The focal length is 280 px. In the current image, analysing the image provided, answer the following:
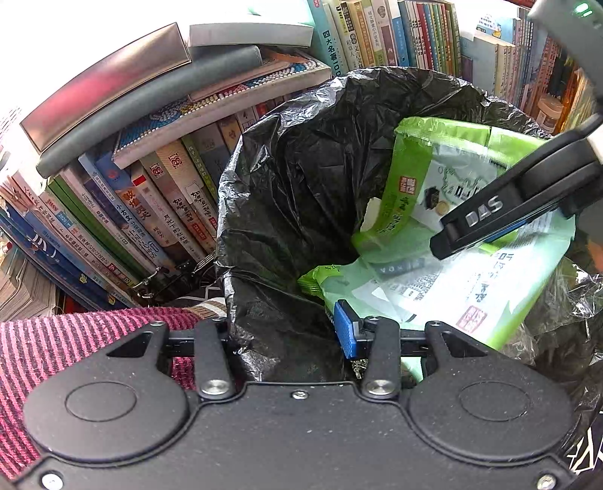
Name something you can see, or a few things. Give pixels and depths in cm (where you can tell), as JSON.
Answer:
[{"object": "black trash bag", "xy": [293, 181], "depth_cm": 19.2}, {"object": "red-striped cloth", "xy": [56, 339]}]

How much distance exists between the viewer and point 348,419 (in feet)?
0.159

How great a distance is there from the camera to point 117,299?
27.8cm

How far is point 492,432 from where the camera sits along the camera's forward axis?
0.119 feet

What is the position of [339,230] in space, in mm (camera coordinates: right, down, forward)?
(37, -12, 269)

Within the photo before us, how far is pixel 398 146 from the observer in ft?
0.783

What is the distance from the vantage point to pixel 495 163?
17.0 cm

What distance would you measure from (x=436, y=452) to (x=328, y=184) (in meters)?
0.212

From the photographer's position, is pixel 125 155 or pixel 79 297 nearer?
pixel 125 155

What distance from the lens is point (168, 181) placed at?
9.65 inches

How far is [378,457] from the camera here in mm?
37

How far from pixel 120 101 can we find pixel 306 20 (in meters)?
0.174

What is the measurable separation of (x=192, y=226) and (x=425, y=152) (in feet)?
0.821

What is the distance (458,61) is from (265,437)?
44.5 centimetres

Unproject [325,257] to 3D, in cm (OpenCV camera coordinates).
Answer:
(2.2, 1.3, 25.4)

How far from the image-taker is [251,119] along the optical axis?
0.778 feet

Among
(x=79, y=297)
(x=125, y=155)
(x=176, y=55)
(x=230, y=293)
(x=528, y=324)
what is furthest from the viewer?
(x=79, y=297)

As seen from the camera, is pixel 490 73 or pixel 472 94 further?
pixel 490 73
